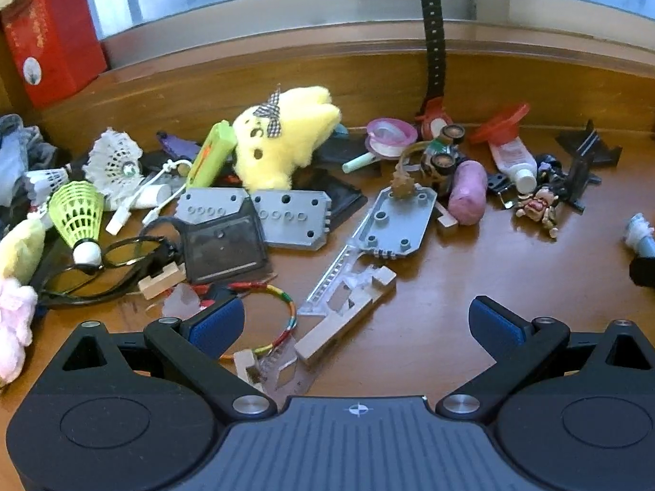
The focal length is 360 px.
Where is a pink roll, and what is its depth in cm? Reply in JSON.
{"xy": [470, 180], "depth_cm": 25.9}
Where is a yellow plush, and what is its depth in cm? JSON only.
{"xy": [279, 133], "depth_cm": 26.6}
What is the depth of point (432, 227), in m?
0.264
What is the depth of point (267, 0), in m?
0.407
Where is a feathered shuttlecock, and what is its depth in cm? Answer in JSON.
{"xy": [112, 169], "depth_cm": 28.5}
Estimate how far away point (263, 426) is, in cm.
5.1
